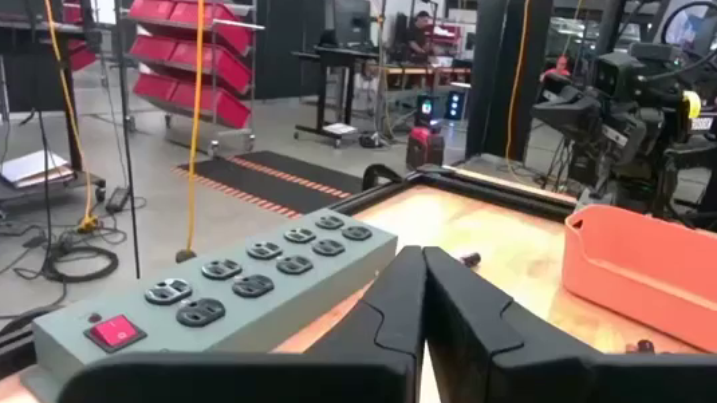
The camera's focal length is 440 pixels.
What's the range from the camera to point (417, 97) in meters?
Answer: Estimated at 4.59 m.
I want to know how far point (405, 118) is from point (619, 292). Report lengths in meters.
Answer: ~4.36 m
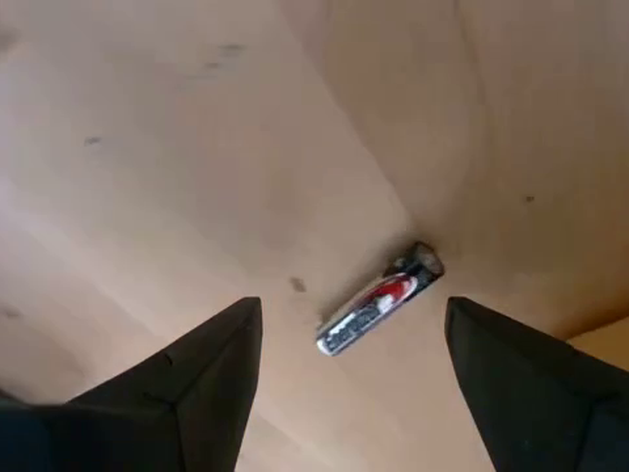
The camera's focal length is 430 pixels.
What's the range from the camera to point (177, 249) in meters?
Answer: Estimated at 0.12 m.
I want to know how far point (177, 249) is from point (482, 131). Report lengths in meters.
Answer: ~0.08 m
